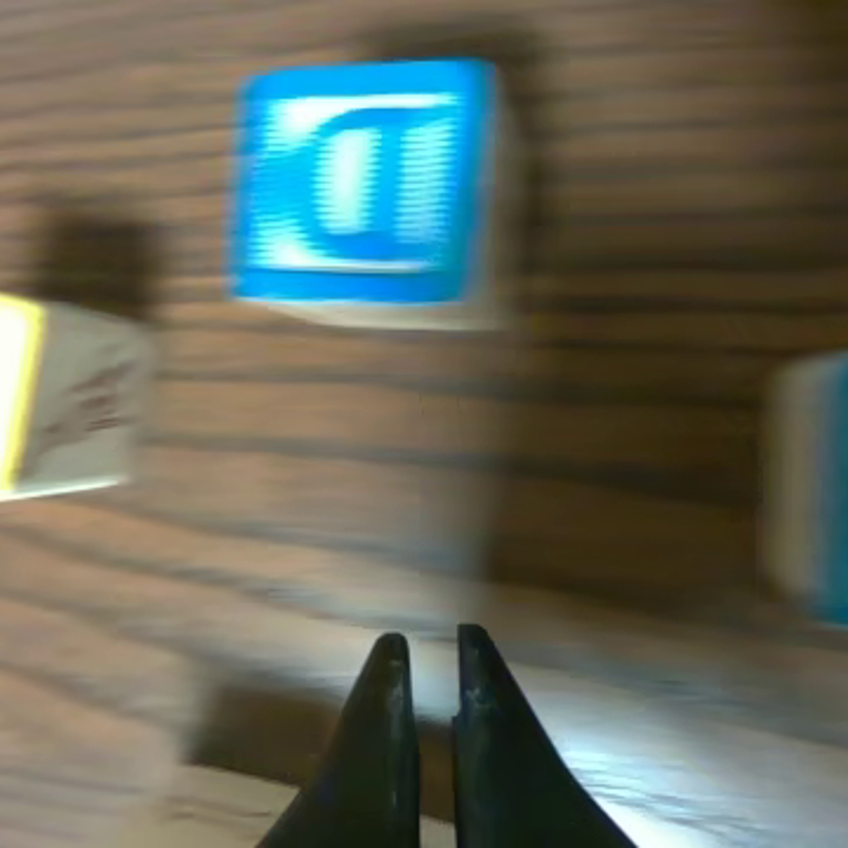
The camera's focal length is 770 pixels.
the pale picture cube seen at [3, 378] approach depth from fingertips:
3.2 cm
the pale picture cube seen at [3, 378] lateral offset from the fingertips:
left: 6.0 cm
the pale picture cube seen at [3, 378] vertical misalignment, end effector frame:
up: 3.0 cm
